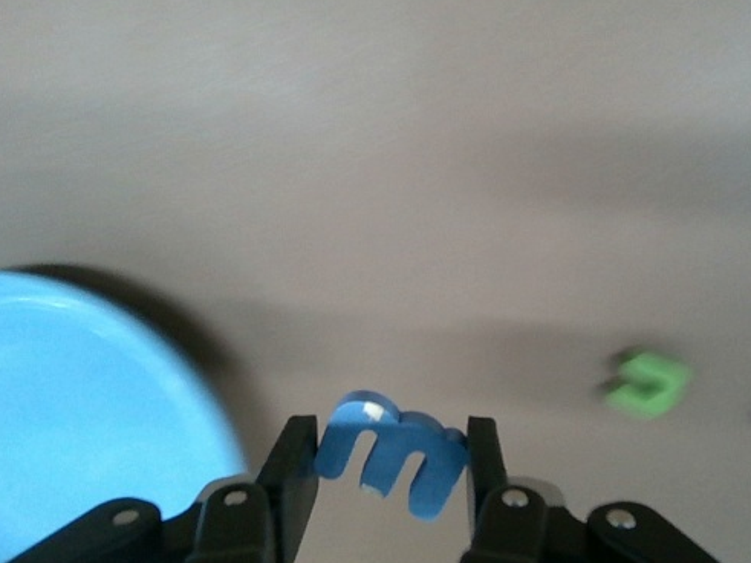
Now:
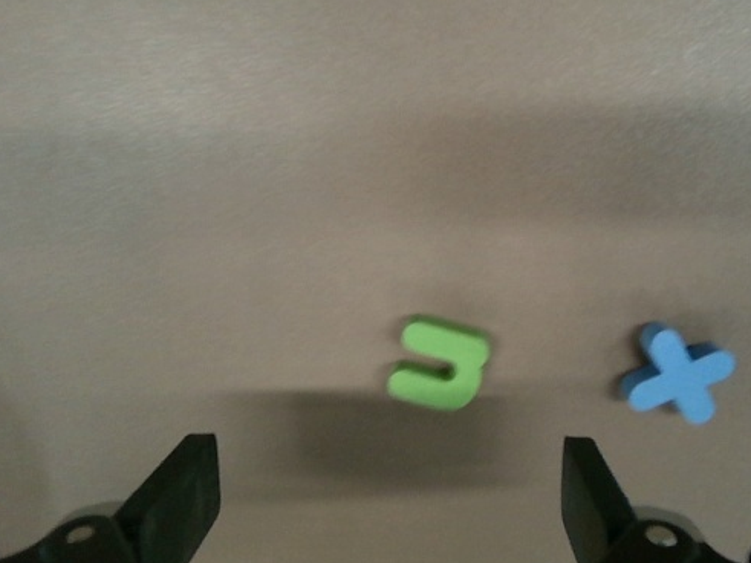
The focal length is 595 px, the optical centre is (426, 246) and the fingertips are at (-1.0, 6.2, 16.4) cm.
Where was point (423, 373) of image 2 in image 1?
[631, 392]
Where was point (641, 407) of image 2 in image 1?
out of view
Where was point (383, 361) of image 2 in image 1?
[602, 379]
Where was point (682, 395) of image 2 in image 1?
out of view
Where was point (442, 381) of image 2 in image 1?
[644, 400]
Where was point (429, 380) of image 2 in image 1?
[633, 398]
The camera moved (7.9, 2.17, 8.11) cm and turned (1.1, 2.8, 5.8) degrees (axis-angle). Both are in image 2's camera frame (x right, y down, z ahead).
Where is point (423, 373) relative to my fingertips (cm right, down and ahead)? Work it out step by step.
In image 1: (631, 392)
Lens distortion: small
Corrected for the turn = (631, 392) rotated by (-1.1, -2.8, -5.8) degrees = (614, 382)
Parallax in x = 614 − 423 = 191 px
Pixels from centre = 614 − 426 = 188 px
Depth = (focal length × move right − pixels from centre × move ahead) ÷ parallax = (595 × 7.9 − 188 × 8.11) ÷ 191 = (4700.5 − 1524.68) ÷ 191 = 3175.82 ÷ 191 = 16.6 cm
Right of the camera = (x − centre x) × depth ÷ focal length = (423 − 426) × 16.6 ÷ 595 = -0.1 cm
Down from the camera = (y − centre y) × depth ÷ focal length = (373 − 246) × 16.6 ÷ 595 = 3.5 cm
From the fingertips = (right, down, depth) − fingertips = (-0.1, 3.5, 16.6) − (-1.0, 6.2, 16.4) = (0.9, -2.7, 0.2) cm
Between the fingers? no
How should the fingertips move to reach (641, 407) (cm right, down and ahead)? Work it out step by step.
In image 1: out of view, so can't triangulate
Estimated depth ≈ 16.3 cm
Right of the camera = (x − centre x) × depth ÷ focal length = (641 − 426) × 16.3 ÷ 595 = 5.9 cm
Down from the camera = (y − centre y) × depth ÷ focal length = (407 − 246) × 16.3 ÷ 595 = 4.4 cm
From the fingertips = (right, down, depth) − fingertips = (5.9, 4.4, 16.3) − (-1.0, 6.2, 16.4) = (6.9, -1.8, -0.1) cm
Between the fingers? no
